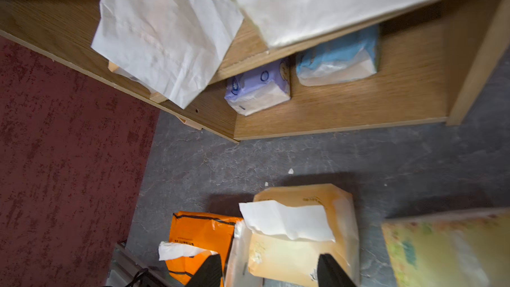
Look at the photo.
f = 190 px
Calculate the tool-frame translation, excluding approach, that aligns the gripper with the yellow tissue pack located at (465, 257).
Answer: right 14.4 centimeters, down 3.4 centimeters
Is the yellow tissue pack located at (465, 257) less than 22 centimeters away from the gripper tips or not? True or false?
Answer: true
